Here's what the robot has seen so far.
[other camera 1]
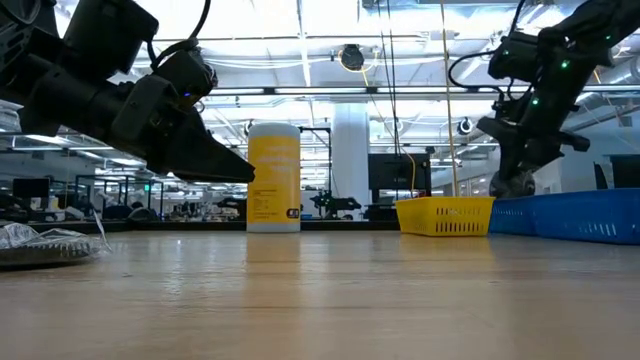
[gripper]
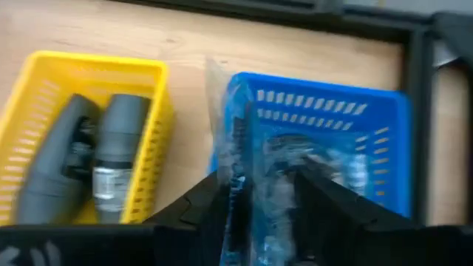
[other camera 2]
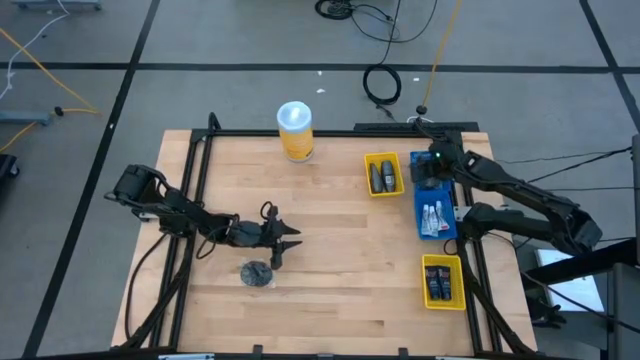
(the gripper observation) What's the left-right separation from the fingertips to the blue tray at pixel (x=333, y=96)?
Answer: right 5.8 centimeters
